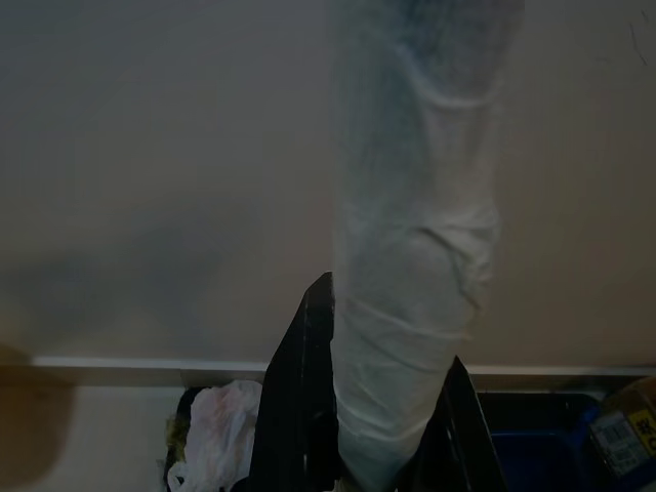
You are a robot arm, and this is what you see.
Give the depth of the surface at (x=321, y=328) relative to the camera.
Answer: around 78 mm
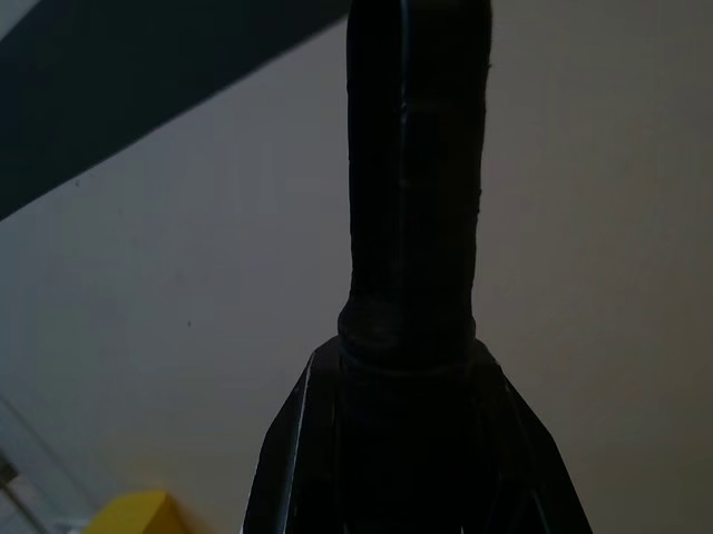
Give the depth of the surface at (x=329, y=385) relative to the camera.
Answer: around 74 mm
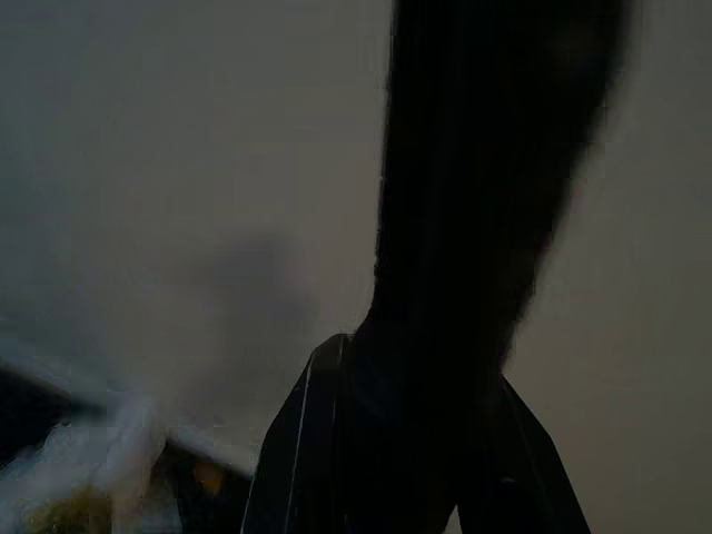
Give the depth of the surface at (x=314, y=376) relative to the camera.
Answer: around 79 mm
